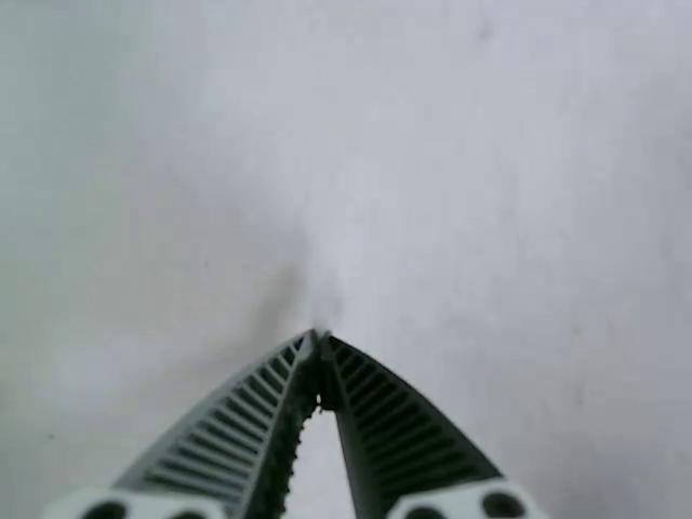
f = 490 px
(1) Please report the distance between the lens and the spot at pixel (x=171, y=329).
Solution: ~13.3 centimetres
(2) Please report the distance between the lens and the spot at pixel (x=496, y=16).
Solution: ~12.2 centimetres
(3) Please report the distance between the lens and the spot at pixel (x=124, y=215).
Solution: ~12.9 centimetres
